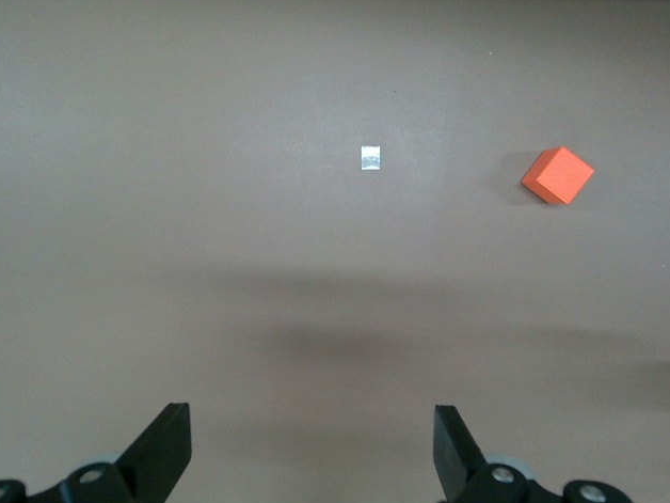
### What's the depth of the spot at (x=499, y=129) in this frame, in centimetres? No need to be exact.
52 centimeters

### What distance is the spot at (x=469, y=476) from the camera at, in centimetres? No need to be exact.
11 centimeters

### Say whether the spot at (x=220, y=456) is located less than 40 centimeters from the camera that shot this.
nope

### Could you tell me how far apart the spot at (x=202, y=62) and the spot at (x=276, y=211) really are, in centimetres? No need to be exact.
21 centimeters

### Does the spot at (x=202, y=62) lie beyond 40 centimeters of the camera?
yep

### Let me know the depth of the spot at (x=276, y=211). Use centimetres. No need to be exact.
54 centimeters

### camera to the spot at (x=579, y=152) distance pls
Use centimetres. No need to be exact.
52 centimeters

### Measure the spot at (x=469, y=476) to the spot at (x=579, y=152), straight line. Use centimetres. No need to be exact.
52 centimeters

